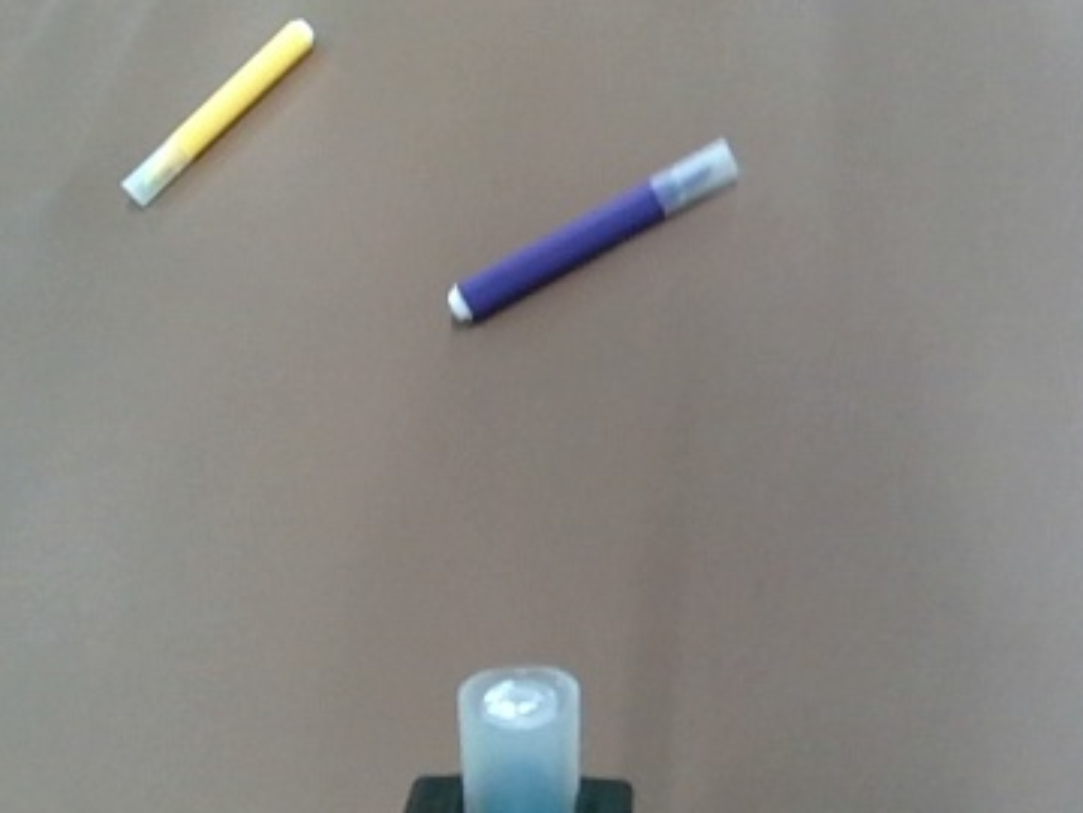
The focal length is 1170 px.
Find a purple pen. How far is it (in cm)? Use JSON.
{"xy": [708, 170], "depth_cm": 48.6}
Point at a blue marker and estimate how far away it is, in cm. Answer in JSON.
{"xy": [515, 712], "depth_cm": 14.4}
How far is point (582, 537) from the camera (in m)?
0.420
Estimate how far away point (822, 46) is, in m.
0.514
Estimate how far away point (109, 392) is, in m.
0.541
